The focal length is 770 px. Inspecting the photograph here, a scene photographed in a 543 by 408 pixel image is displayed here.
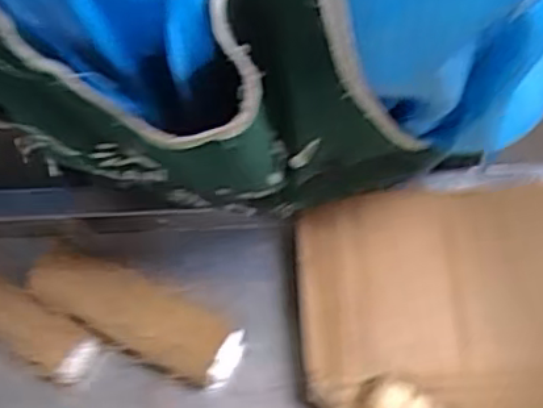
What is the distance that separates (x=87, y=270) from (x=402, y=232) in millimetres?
212

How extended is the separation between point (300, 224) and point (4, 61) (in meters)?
0.285

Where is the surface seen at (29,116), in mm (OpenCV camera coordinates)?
(-108, -39, 344)

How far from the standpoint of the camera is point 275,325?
1.769 feet

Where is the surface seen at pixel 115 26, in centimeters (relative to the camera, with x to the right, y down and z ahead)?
(-5.6, -6.3, 27.6)

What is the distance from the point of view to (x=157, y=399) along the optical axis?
0.520 m

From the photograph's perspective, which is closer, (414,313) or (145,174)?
(145,174)

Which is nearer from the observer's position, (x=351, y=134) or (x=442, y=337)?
(x=351, y=134)

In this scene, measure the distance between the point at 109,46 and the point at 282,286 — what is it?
297 millimetres

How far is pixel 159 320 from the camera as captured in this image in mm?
494

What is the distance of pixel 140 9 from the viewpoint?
0.269m

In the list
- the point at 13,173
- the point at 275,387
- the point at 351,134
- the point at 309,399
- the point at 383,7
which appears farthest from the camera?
the point at 13,173

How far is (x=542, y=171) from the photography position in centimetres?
54.7

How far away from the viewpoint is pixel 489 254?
50.9 centimetres

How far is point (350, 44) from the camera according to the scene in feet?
0.895

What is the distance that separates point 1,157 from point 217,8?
1269 millimetres

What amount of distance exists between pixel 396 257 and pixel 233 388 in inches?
5.61

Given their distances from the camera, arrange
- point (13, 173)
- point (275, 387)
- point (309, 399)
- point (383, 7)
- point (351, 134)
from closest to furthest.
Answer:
point (383, 7) → point (351, 134) → point (309, 399) → point (275, 387) → point (13, 173)

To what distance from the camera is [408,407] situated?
0.450m

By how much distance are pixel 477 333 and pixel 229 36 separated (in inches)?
12.22

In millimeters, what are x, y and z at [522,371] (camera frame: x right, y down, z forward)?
(161, 107, 487)

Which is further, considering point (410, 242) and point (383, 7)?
point (410, 242)

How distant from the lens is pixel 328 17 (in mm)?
264
